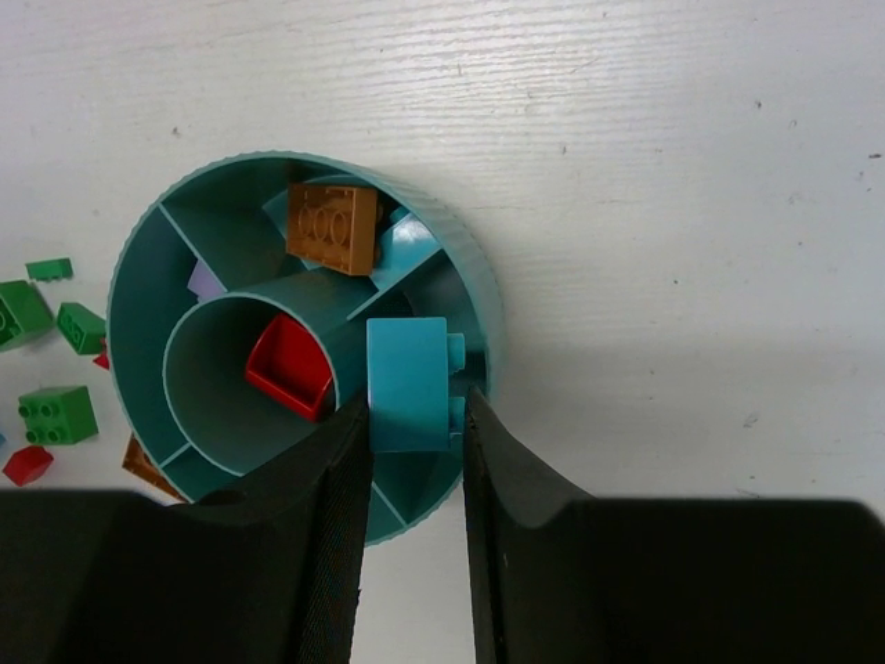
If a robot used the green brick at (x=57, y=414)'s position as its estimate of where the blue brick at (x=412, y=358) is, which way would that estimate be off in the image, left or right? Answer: left
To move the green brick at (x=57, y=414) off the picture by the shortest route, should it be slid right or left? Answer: left
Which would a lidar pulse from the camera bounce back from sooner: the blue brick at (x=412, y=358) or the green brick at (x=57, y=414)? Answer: the blue brick
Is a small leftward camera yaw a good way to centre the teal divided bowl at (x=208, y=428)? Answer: yes
